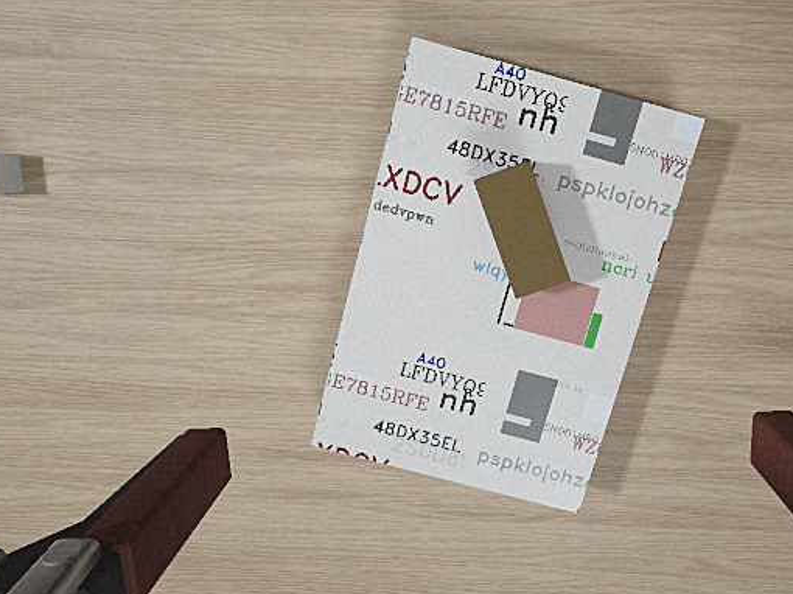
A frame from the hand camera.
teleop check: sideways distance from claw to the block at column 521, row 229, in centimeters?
1.8 cm right
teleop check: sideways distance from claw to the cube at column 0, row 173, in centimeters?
26.0 cm left
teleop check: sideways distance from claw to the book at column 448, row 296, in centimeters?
1.8 cm left
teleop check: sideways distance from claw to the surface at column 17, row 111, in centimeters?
25.9 cm left
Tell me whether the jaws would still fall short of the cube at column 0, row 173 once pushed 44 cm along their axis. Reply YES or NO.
NO
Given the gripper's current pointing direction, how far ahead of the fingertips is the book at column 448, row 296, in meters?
approximately 0.173 m
